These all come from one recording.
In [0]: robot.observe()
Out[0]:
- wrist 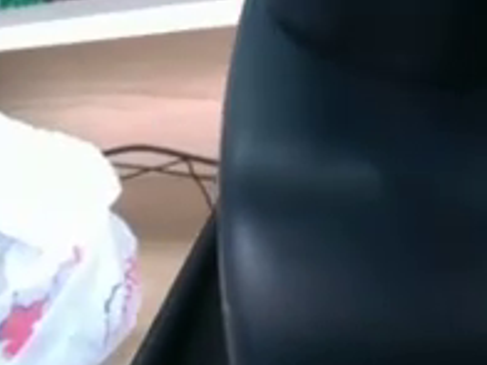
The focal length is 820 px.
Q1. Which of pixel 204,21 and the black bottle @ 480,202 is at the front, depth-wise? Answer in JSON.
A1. {"value": "black bottle @ 480,202"}

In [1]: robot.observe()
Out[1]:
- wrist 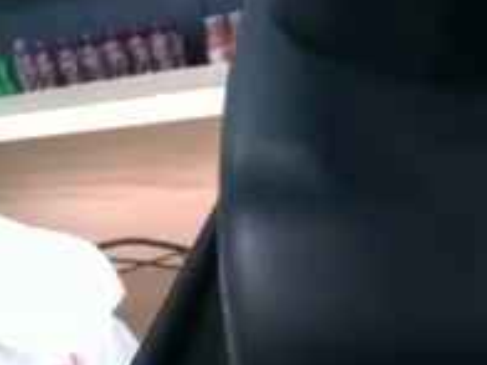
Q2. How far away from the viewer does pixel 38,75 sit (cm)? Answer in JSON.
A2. {"value_cm": 238.1}

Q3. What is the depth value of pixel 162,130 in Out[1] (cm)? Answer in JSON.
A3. {"value_cm": 67.1}

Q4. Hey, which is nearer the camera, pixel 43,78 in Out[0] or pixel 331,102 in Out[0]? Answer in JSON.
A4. {"value": "pixel 331,102 in Out[0]"}

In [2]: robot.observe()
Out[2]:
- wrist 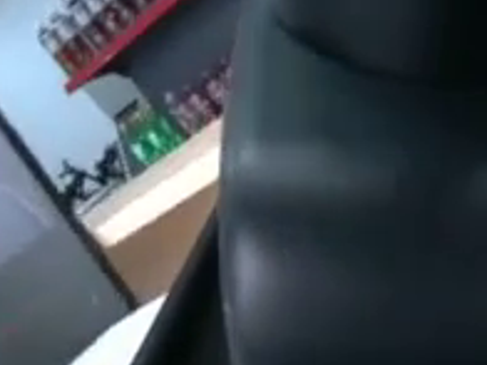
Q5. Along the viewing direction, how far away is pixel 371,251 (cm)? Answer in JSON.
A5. {"value_cm": 5.4}

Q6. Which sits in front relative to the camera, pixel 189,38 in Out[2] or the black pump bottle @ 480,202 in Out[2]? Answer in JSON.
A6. {"value": "black pump bottle @ 480,202 in Out[2]"}

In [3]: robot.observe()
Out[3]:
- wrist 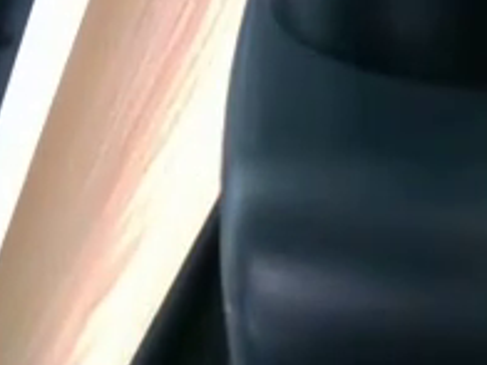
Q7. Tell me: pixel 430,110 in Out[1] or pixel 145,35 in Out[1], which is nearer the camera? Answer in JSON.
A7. {"value": "pixel 430,110 in Out[1]"}

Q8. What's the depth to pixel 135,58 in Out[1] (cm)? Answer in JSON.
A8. {"value_cm": 227.7}

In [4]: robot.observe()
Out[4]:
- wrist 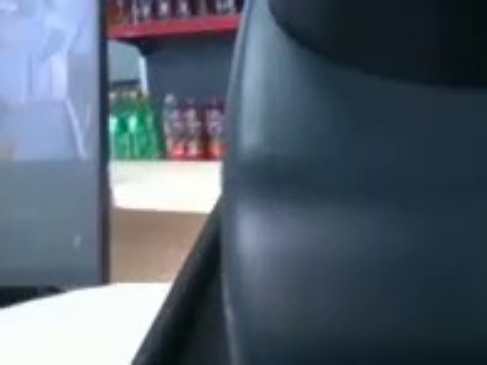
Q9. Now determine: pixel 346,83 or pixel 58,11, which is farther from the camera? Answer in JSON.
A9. {"value": "pixel 58,11"}

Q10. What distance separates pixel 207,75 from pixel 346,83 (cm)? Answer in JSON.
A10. {"value_cm": 236.4}

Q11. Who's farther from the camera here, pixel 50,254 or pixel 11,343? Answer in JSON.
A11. {"value": "pixel 50,254"}

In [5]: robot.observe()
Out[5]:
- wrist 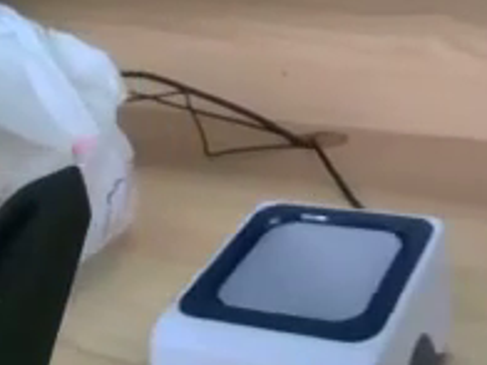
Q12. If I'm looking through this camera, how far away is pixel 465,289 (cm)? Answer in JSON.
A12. {"value_cm": 42.9}

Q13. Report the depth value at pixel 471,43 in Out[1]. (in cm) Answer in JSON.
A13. {"value_cm": 5.8}

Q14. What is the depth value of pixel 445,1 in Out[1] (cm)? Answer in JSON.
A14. {"value_cm": 5.7}

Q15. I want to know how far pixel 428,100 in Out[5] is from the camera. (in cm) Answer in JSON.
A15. {"value_cm": 65.1}

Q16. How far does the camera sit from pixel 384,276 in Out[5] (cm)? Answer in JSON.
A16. {"value_cm": 32.3}

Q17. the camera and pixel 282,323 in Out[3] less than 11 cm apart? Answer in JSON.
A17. {"value": true}

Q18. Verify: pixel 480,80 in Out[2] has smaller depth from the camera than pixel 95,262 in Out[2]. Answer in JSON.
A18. {"value": true}

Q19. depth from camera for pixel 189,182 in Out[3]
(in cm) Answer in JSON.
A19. {"value_cm": 49.1}

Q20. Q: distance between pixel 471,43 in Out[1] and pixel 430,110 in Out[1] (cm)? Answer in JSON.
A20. {"value_cm": 0.6}

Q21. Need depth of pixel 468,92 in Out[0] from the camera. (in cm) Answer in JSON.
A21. {"value_cm": 5.9}

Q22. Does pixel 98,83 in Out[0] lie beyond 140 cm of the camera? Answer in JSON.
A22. {"value": false}

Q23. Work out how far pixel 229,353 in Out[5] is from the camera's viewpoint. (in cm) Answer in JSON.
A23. {"value_cm": 30.3}

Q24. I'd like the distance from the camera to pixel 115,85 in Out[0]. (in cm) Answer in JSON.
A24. {"value_cm": 75.1}

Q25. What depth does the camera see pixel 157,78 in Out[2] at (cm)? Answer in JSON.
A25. {"value_cm": 244.6}

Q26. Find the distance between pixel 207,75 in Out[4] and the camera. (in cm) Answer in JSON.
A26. {"value_cm": 240.5}

